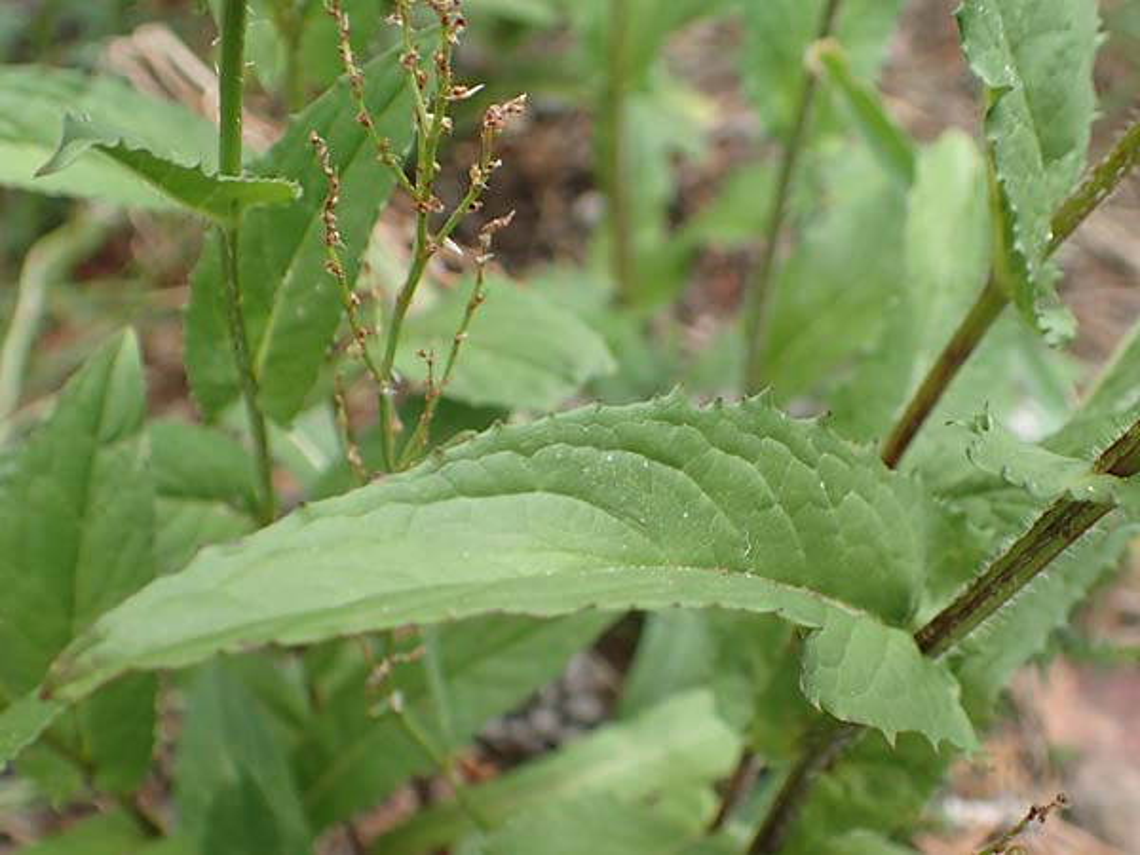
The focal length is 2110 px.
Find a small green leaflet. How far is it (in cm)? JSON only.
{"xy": [578, 548], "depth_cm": 20.2}
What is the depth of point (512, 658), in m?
0.292
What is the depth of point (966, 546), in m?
0.244
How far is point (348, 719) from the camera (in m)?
0.299
